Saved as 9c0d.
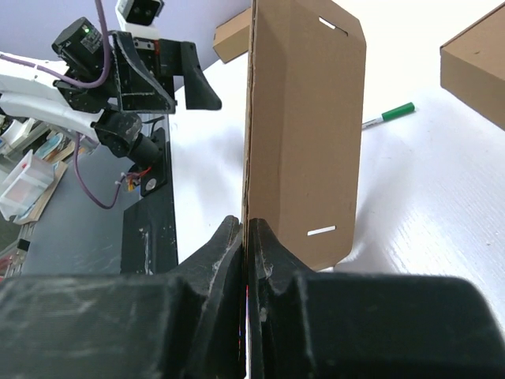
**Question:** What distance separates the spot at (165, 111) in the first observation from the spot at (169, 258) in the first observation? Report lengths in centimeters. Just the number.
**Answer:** 25.9

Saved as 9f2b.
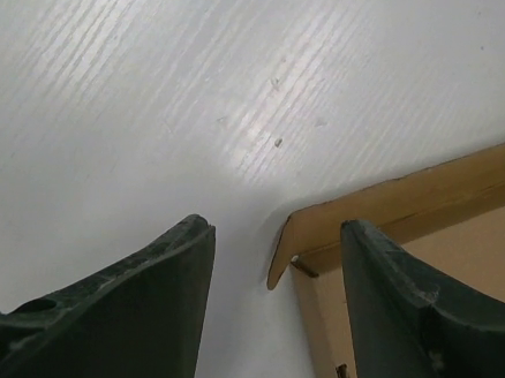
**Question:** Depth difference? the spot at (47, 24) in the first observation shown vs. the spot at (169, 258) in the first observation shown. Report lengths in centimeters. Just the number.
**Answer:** 19.4

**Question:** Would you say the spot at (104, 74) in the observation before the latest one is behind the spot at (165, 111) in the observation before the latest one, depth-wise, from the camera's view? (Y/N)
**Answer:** Y

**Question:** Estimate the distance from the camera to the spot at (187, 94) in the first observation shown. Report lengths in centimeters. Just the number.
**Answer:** 46.8

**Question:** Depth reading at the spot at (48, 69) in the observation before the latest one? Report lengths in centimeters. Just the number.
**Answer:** 50.8

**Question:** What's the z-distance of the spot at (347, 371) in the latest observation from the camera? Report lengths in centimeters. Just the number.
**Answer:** 19.1

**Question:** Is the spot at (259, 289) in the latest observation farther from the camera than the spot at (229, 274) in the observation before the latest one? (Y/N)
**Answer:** Y

